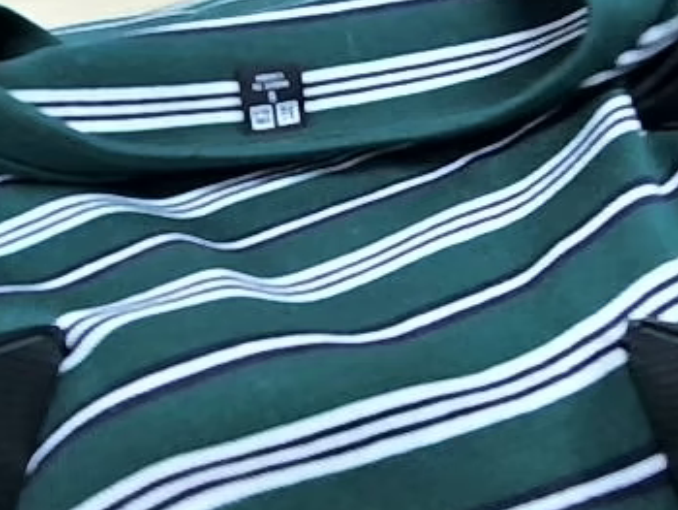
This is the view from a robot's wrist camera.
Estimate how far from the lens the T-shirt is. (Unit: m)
Around 0.134 m.
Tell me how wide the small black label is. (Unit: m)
About 0.015 m.
